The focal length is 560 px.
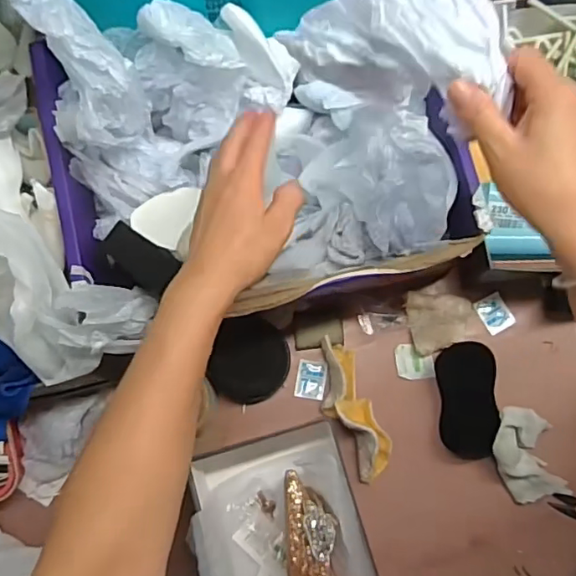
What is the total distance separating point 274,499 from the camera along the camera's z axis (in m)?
0.616

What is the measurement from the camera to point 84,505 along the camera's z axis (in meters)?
0.343

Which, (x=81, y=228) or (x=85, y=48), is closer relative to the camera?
(x=85, y=48)

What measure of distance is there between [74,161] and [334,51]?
0.975 feet

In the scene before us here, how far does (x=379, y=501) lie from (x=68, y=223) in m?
0.465

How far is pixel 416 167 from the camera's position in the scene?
49.8 centimetres

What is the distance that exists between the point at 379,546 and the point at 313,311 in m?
0.295

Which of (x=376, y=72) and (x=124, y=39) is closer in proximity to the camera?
(x=376, y=72)

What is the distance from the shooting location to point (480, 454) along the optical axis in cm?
62.7

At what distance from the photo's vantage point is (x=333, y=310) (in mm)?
673

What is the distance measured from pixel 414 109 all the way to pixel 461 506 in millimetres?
445

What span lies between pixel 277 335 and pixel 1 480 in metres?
0.337

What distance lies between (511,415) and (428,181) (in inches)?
11.15

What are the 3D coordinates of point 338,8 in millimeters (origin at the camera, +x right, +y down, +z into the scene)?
(36, -194, 407)

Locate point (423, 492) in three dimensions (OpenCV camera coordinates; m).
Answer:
(0.163, 0.246, 0.646)

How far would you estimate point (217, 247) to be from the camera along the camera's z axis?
0.403 m

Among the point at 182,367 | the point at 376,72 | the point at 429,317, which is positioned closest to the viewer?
the point at 182,367

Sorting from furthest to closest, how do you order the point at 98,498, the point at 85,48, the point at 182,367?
the point at 85,48, the point at 182,367, the point at 98,498

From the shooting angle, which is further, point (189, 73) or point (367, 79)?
point (189, 73)

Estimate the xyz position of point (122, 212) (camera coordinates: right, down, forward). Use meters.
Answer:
(-0.160, -0.072, 0.561)

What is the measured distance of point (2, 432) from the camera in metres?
0.583

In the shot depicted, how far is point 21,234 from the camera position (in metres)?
0.519

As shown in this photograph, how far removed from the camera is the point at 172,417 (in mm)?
381
